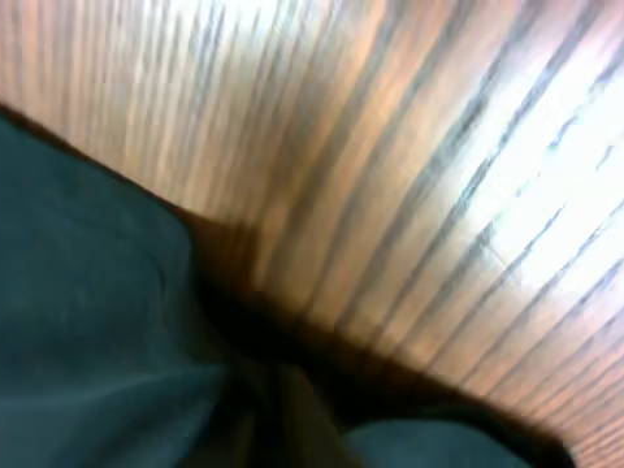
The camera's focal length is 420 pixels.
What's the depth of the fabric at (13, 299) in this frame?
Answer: 0.106 metres.
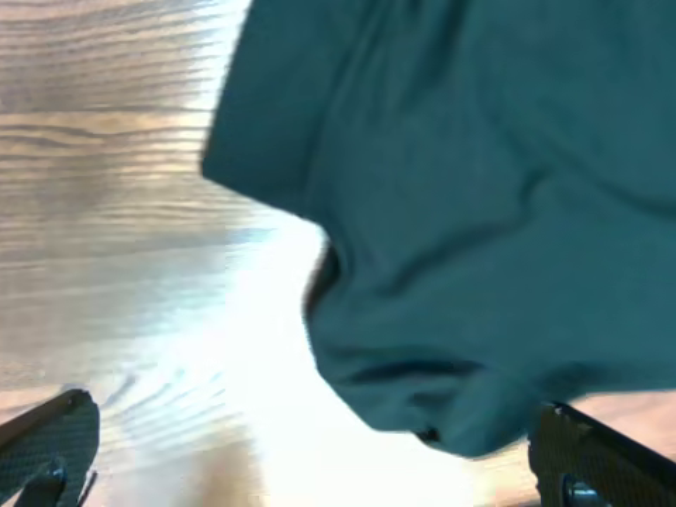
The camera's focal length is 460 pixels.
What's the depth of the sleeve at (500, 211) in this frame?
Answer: 0.302 metres.
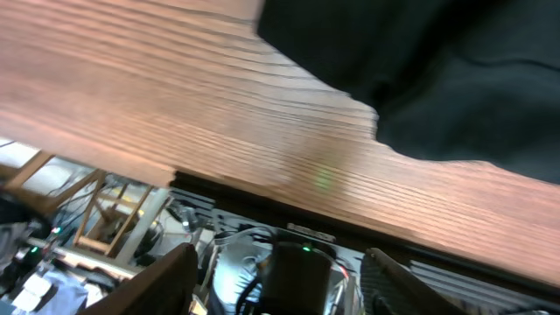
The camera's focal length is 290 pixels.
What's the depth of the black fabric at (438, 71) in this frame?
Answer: 0.129 metres.
